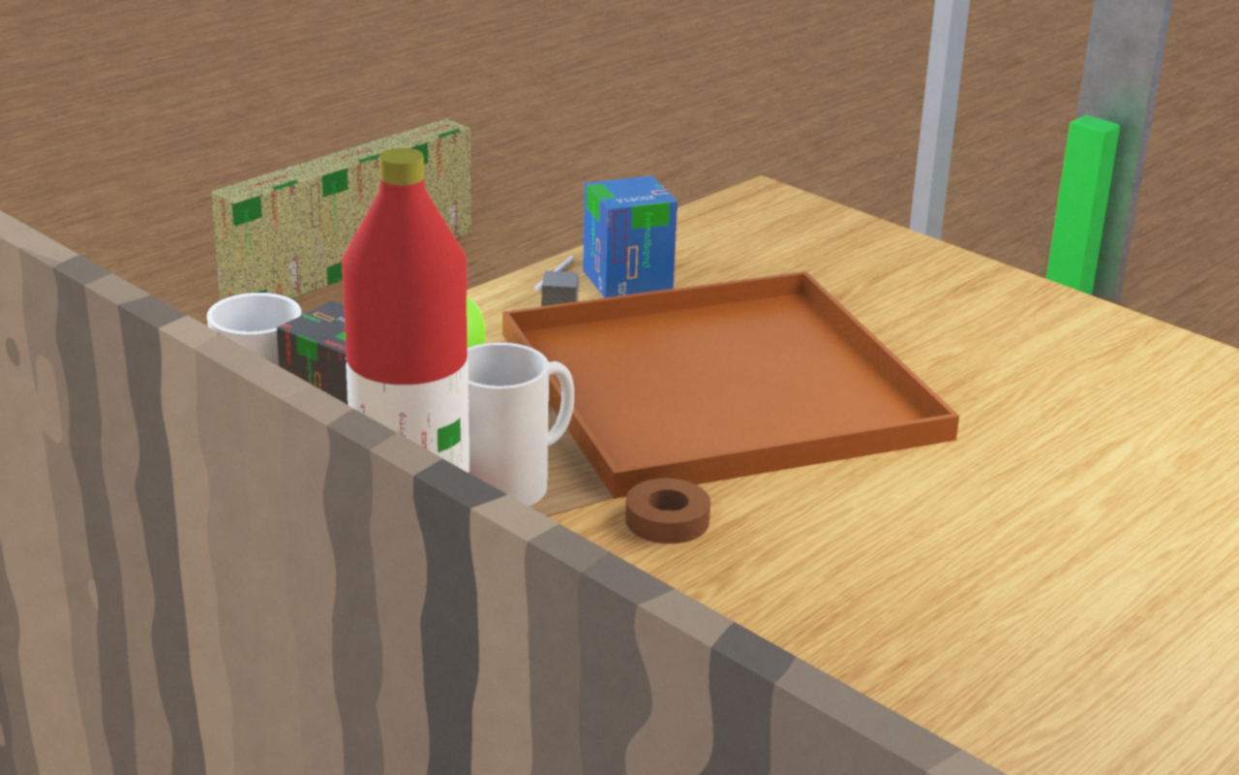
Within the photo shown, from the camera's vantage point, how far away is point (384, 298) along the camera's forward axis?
127.7 centimetres

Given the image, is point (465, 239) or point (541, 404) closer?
point (541, 404)

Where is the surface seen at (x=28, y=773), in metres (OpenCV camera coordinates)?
(-0.420, 0.274, 1.312)

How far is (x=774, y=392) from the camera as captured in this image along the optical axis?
1.636 m

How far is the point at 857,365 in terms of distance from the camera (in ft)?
5.532

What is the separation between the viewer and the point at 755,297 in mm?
1802

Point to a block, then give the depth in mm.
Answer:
(559, 288), 1747 mm

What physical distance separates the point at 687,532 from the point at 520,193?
2.770 m

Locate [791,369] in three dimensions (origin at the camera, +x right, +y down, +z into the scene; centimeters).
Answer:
(15.6, -1.6, 167.6)

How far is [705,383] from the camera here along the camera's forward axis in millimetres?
1648

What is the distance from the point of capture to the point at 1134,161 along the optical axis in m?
3.553

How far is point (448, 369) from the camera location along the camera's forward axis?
1319 millimetres

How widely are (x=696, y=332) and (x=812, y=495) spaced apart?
293 mm

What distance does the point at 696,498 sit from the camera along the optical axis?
1446mm

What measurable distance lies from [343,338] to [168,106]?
10.853ft

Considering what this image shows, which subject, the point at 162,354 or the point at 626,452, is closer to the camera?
the point at 162,354

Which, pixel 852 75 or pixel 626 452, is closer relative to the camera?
pixel 626 452

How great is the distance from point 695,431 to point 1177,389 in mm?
452
